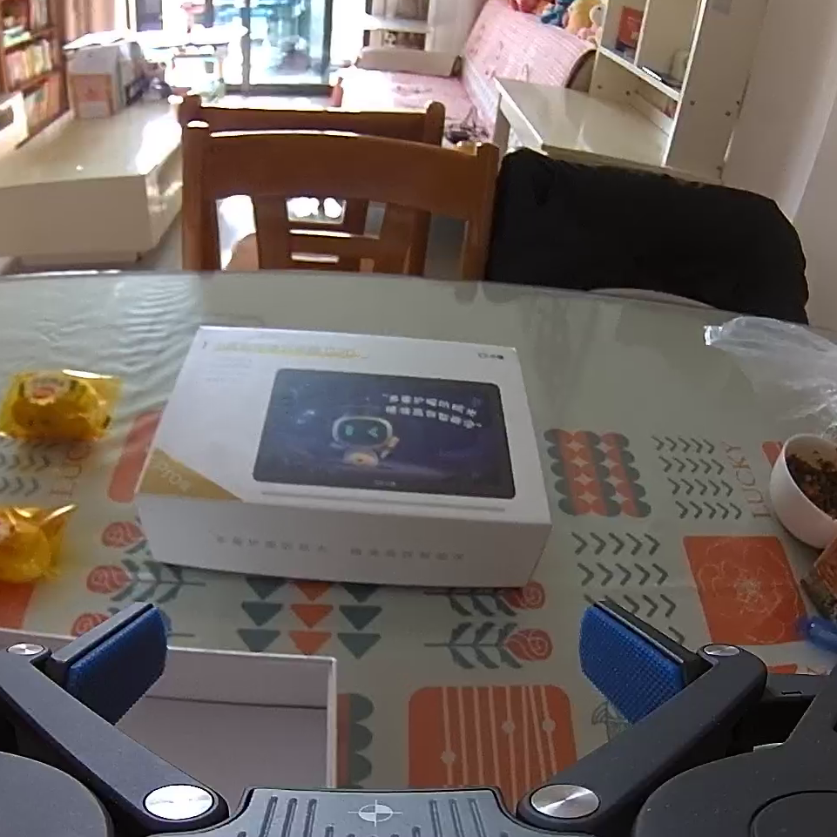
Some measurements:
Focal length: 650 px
Right or left: which direction should I push the white bowl near (791, 503) to widen its gap from the photo's centre line?
Answer:
right
Would the part of the white bowl near (791, 503) survive a crop that discards the left half of the image?
Answer:
yes
